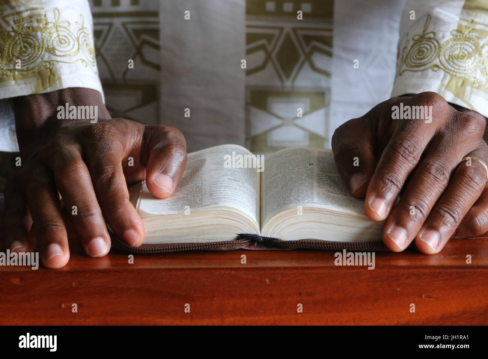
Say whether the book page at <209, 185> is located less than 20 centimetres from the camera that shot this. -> No.
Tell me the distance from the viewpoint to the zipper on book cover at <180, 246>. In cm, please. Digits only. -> 38.6
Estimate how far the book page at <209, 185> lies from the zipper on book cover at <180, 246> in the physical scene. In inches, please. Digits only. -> 1.8
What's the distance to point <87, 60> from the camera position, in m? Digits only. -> 0.525
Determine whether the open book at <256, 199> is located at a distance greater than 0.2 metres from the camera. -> Yes.
